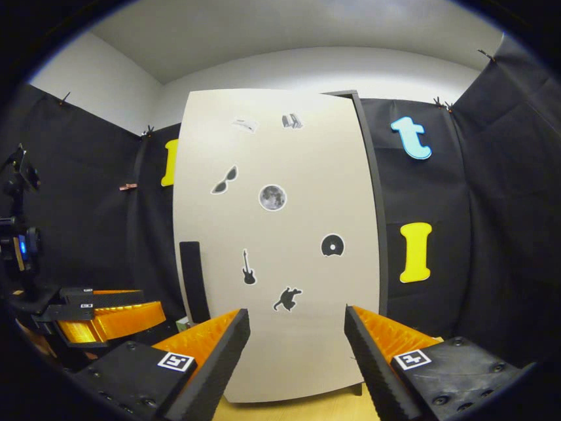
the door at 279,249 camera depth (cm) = 38.2
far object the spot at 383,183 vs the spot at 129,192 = spot at 129,192
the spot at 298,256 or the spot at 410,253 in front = spot at 298,256
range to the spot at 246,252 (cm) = 38.4
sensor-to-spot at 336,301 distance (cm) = 36.1
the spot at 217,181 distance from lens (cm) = 40.0
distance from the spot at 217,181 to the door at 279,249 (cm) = 19.5
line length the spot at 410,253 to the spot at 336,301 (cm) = 70.0
